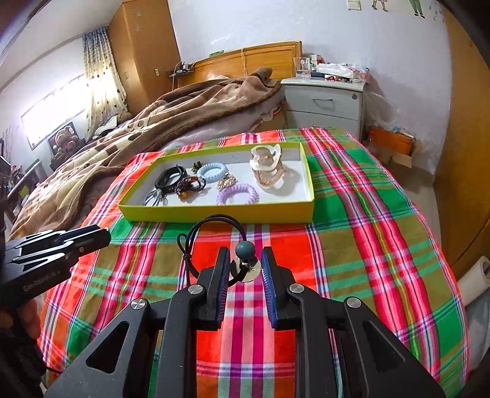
Query: To retreat from the plaid cloth at (368,245), should a gripper at the image's centre head left or right in the picture?
Result: left
Query: If an object at the centre and the plaid cloth at (368,245) were listed from left to right, would the plaid cloth at (368,245) be listed before or after the centre object?
Result: after
Query: Someone ordered these by distance from the lens, farthest first: the teal bead at (245,249), then the lilac spiral hair coil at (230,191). Is that correct or wrong?
Result: wrong
